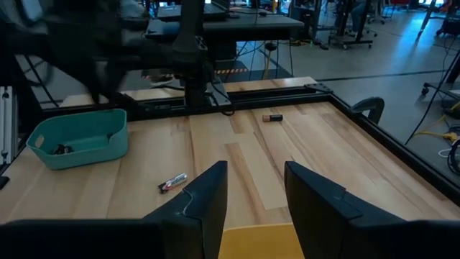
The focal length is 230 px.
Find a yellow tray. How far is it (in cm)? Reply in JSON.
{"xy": [264, 241], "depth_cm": 27.1}
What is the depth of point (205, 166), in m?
0.427
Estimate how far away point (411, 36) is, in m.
4.931
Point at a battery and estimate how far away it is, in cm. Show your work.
Position in the image: (180, 179)
Opposite edges: (159, 190), (186, 174)
Apparent size = sqrt((186 - 159)^2 + (190 - 174)^2) = 31 px
True size ≈ 5.0 cm
Depth = focal length * true size / apparent size = 230 * 5.0 / 31 = 37.1 cm
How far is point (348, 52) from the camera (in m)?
4.063
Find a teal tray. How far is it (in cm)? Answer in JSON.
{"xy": [91, 132], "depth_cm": 47.9}
